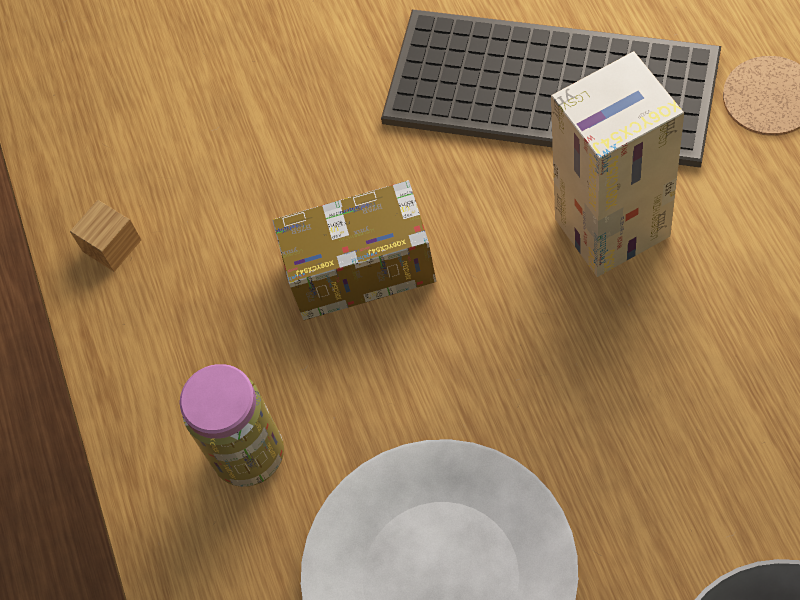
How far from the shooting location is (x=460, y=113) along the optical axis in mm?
1343

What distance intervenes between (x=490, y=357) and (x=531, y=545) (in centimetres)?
17.5

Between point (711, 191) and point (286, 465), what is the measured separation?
1.487 feet

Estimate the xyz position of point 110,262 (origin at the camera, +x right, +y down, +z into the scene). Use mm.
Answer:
(-265, -34, 1313)

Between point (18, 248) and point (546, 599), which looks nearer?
point (546, 599)

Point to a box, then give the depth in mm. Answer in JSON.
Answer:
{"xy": [615, 162], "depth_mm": 1113}

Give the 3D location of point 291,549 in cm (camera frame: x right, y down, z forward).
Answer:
(-9.0, 20.7, 118.7)

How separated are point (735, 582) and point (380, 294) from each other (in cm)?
40.3

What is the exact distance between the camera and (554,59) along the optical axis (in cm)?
135.8

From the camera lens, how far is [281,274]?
1.306 meters

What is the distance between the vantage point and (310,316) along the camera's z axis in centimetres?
127.8

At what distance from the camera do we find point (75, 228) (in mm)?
1306

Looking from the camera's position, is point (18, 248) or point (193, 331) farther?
point (18, 248)

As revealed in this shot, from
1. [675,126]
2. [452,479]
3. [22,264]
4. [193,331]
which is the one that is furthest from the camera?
[22,264]

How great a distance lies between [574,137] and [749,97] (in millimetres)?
284

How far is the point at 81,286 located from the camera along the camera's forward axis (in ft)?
4.345

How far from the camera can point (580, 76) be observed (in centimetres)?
134.6

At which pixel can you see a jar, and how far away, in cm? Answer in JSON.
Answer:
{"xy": [231, 425], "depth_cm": 110.8}

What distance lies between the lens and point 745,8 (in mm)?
1381
